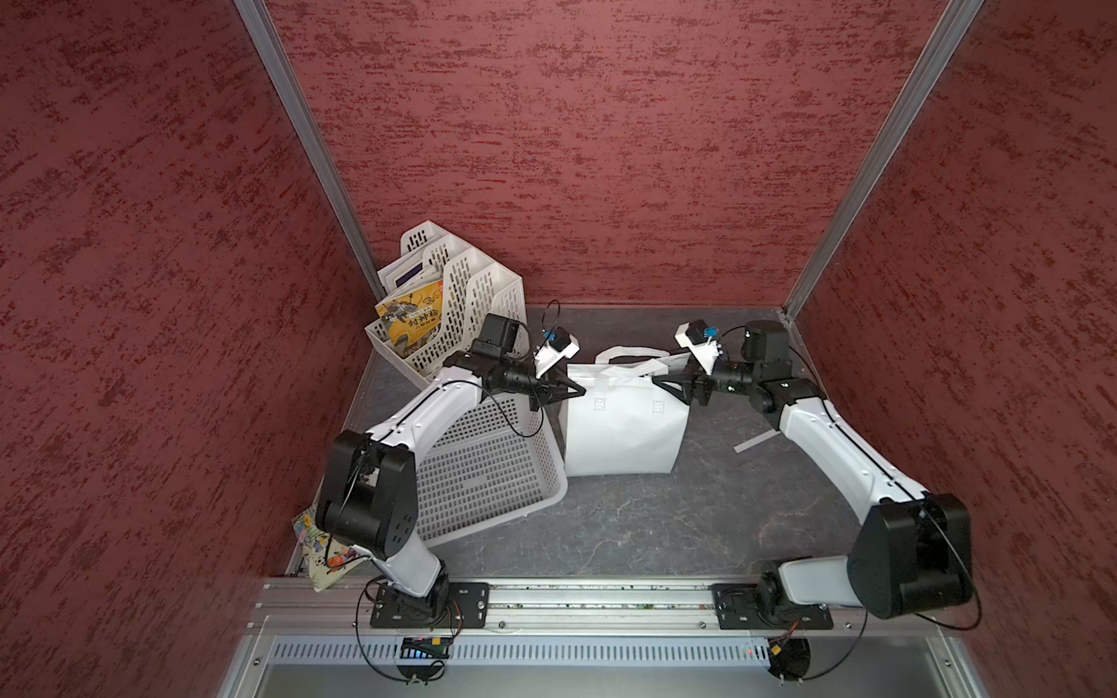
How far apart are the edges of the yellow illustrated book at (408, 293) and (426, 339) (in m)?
0.135
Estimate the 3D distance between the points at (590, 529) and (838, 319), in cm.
80.6
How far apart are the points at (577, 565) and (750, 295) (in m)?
0.883
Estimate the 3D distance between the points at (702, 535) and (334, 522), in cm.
66.7
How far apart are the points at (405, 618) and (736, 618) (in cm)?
58.1
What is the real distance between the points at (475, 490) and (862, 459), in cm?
69.2
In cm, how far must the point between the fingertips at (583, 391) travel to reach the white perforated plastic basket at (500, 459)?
27.7
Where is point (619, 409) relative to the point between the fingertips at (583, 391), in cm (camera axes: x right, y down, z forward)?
6.8, 3.4, 0.8
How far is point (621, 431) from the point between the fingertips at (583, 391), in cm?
11.0
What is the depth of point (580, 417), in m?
0.805
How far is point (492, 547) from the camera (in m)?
0.822
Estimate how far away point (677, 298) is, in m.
1.257
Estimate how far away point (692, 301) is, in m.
1.265
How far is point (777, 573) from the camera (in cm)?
66.1
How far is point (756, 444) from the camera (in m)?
0.961
